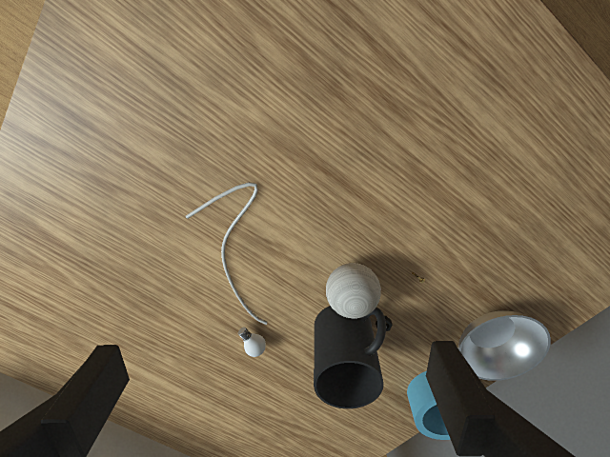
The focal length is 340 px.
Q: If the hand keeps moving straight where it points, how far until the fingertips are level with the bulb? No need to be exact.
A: About 28 centimeters.
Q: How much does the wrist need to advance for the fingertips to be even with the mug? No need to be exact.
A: About 22 centimeters.
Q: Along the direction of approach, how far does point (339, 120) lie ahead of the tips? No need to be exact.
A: About 30 centimeters.
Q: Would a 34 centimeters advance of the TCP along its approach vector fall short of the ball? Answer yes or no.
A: No.
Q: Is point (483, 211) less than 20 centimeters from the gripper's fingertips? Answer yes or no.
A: No.
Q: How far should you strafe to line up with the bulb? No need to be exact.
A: Left by 6 centimeters.
